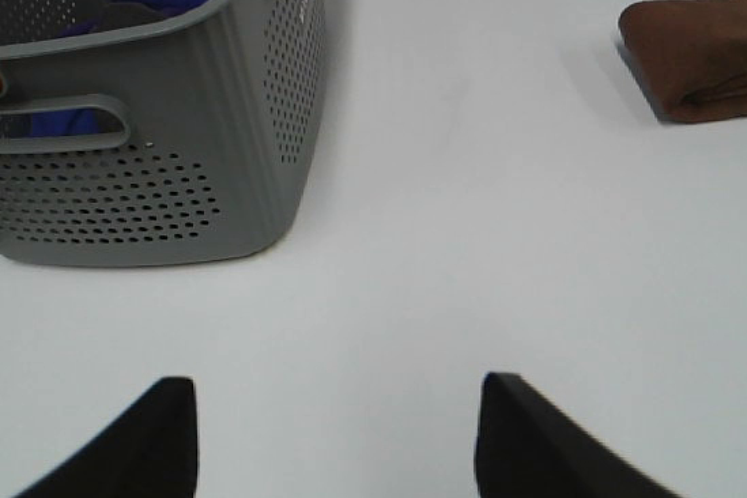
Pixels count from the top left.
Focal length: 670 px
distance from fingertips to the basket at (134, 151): 11.8 inches
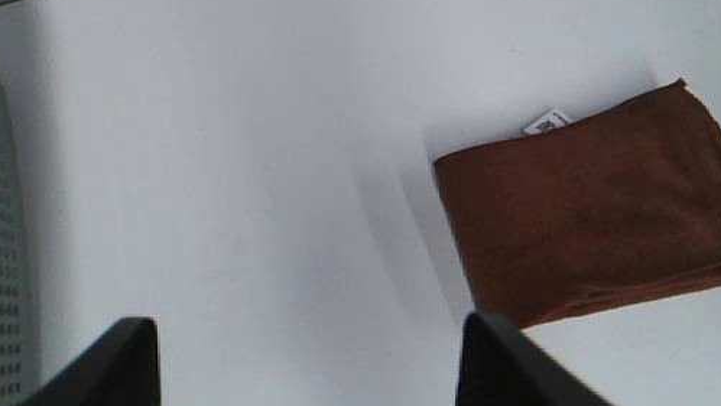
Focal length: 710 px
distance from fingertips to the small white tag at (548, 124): 14.3 inches
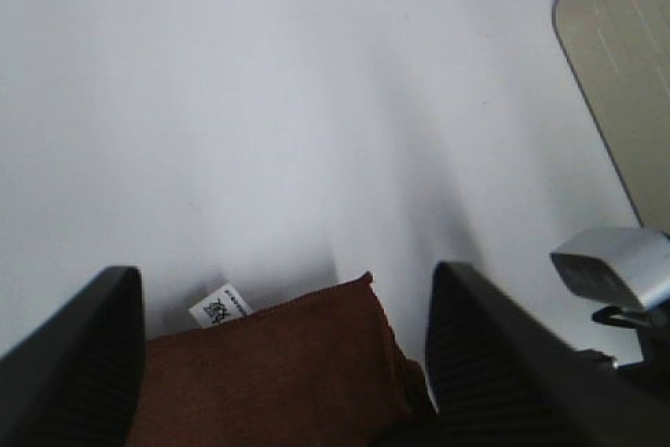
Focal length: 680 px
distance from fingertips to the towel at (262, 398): 8.3 inches
